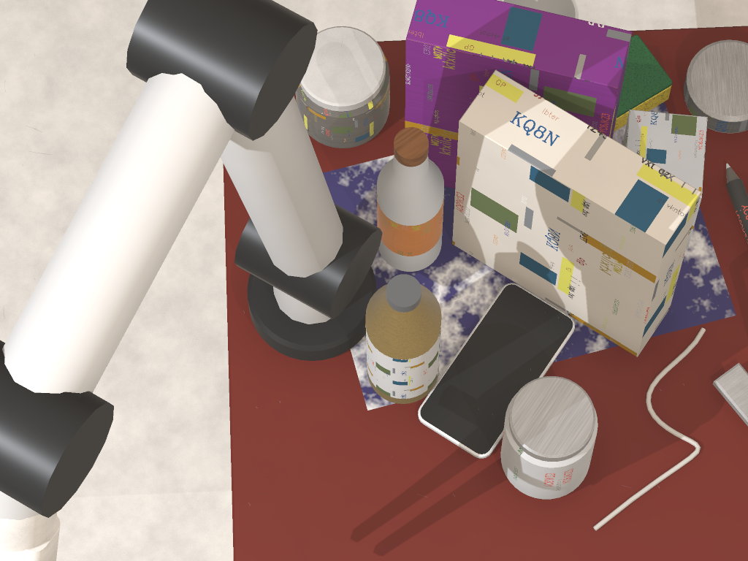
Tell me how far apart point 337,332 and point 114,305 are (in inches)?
26.31

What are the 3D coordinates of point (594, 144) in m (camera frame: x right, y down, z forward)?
(0.185, -0.114, 2.322)

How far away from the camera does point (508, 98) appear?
7.667ft

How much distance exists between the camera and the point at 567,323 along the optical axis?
255.8 centimetres

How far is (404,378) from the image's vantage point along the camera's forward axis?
247.1 cm

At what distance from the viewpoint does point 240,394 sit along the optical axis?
8.349 ft

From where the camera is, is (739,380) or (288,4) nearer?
(739,380)

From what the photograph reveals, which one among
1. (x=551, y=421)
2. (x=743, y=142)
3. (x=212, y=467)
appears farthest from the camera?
(x=212, y=467)

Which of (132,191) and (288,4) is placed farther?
(288,4)

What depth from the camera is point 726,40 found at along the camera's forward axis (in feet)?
8.64

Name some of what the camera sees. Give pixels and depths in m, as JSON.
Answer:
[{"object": "bottle", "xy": [403, 340], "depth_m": 2.396}]

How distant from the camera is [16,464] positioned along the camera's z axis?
1.86 metres

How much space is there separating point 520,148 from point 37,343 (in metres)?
0.59

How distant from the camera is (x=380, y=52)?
8.399ft

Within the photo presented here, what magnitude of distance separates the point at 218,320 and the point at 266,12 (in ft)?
4.99

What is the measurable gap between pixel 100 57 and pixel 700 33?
105.5 centimetres

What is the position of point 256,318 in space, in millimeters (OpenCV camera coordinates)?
(-107, 35, 2536)

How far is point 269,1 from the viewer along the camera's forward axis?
74.35 inches
